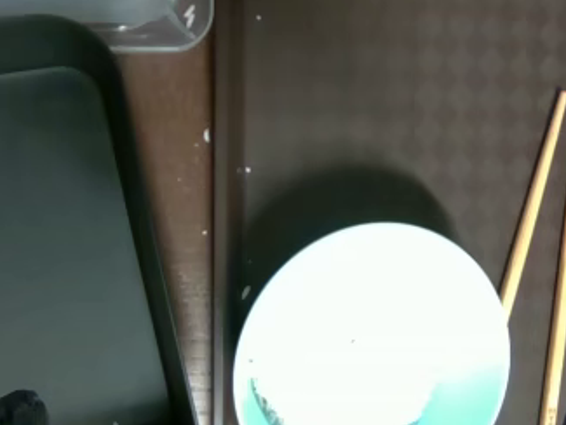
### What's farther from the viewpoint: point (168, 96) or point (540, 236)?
Point (540, 236)

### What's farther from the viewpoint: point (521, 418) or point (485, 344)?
Point (521, 418)

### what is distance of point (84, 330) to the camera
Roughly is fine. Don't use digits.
Twenty-five centimetres

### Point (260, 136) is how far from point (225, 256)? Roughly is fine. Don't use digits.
Six centimetres

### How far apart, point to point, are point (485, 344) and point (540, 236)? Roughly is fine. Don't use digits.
Eight centimetres

